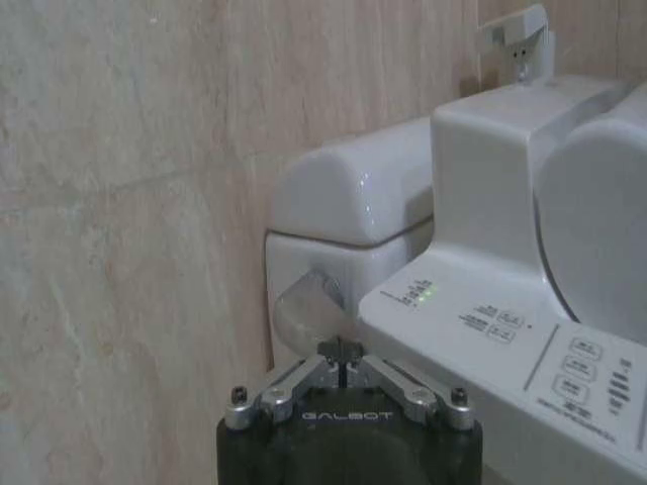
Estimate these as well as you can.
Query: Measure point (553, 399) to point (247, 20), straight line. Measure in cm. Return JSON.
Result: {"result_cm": 36.5}
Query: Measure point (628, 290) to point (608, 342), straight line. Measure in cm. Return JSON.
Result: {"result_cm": 3.5}
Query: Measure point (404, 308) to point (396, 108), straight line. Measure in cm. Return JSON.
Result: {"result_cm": 40.9}
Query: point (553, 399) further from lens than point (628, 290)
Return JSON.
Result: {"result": false}
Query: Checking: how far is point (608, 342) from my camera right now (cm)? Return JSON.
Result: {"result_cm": 15.9}
